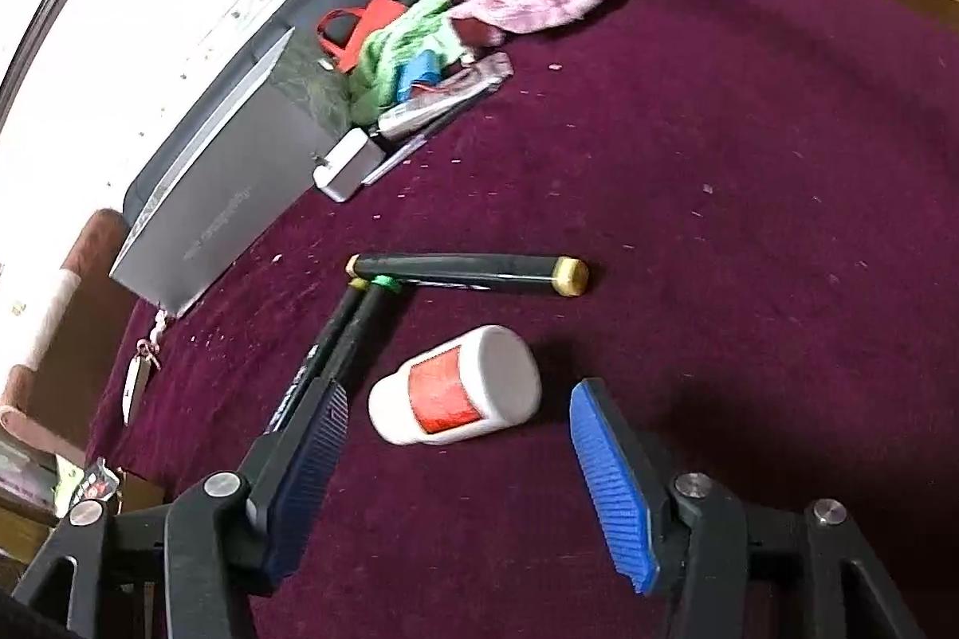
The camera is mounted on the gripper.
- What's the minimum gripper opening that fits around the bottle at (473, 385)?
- ~31 mm.
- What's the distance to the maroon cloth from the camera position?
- ~117 mm.
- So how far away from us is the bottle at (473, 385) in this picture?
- ~144 mm.
